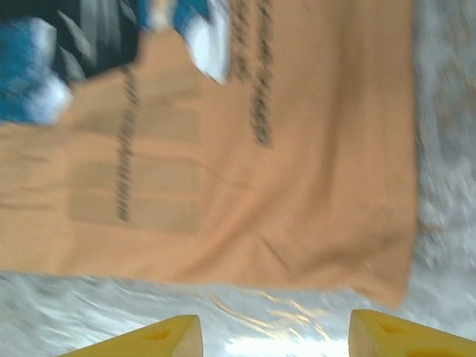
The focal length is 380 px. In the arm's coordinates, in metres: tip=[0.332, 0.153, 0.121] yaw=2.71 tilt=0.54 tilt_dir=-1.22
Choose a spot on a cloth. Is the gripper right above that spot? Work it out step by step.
Cloth: at (271, 178)
Going straight down, the gripper lands at: (353, 246)
Error right in the image ≈ -0.042 m
Error up in the image ≈ 0.034 m
Image right, in the arm's axes = (cos(yaw), sin(yaw)) = (cos(2.71), sin(2.71)) = (-0.908, 0.418)
Image up, in the arm's axes = (-sin(yaw), cos(yaw)) = (-0.418, -0.908)
Move = error right × image right + error up × image up = -0.042 × (-0.908, 0.418) + 0.034 × (-0.418, -0.908) = (0.024, -0.048) m
Target = tip + move = (0.332, 0.153) + (0.024, -0.048) = (0.356, 0.105) m
Distance to move = √(0.024² + (-0.048)²) = 0.054 m
Lined up (within 0.02 m)? 0.054 ≥ 0.02, so no
